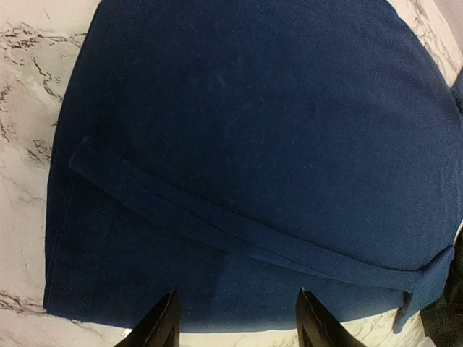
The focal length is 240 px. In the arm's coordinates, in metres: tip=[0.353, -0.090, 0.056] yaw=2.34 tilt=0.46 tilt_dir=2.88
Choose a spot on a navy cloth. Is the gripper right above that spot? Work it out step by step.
Navy cloth: pixel (255, 151)
Spot straight below the gripper: (204, 253)
Error right in the image ≈ 0.032 m
Error up in the image ≈ 0.058 m
Image right, in the arm's axes = (cos(yaw), sin(yaw)) = (cos(2.34), sin(2.34)) = (-0.696, 0.718)
Image up, in the arm's axes = (-sin(yaw), cos(yaw)) = (-0.718, -0.696)
Move = error right × image right + error up × image up = 0.032 × (-0.696, 0.718) + 0.058 × (-0.718, -0.696) = (-0.064, -0.017) m
Goal = tip + move = (0.353, -0.090) + (-0.064, -0.017) = (0.289, -0.107) m
Length of the move = √((-0.064)² + (-0.017)²) = 0.066 m
Lined up (within 0.02 m)? 0.066 ≥ 0.02, so no
